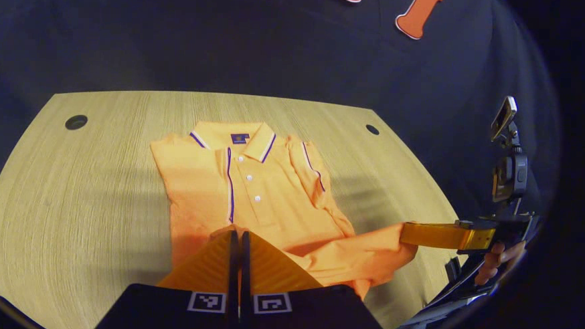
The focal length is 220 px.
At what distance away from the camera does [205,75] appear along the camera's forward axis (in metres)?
0.469

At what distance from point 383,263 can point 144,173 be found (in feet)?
1.346

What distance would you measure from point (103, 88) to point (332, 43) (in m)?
0.639

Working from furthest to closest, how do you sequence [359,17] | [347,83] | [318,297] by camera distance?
[347,83] > [359,17] > [318,297]

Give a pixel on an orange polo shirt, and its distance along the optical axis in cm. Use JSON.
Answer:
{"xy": [272, 194], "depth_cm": 36.4}

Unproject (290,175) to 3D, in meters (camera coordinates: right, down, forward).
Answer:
(-0.004, 0.024, 0.409)

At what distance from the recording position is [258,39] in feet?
1.385

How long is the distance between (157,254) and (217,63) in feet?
1.583

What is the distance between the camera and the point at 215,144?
0.391 meters

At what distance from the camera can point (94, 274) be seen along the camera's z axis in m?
0.150

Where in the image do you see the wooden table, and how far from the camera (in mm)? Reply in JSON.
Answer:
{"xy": [78, 201], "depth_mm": 200}

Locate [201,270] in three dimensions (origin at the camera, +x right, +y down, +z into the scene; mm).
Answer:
(-42, 63, 90)

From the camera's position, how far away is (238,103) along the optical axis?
1.791 feet

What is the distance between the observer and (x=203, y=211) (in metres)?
0.289

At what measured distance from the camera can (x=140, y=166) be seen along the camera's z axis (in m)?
0.299

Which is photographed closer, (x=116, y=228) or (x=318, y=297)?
(x=318, y=297)

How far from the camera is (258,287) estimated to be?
8.3cm

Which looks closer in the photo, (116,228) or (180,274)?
(180,274)

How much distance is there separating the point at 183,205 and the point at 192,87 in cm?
38.2
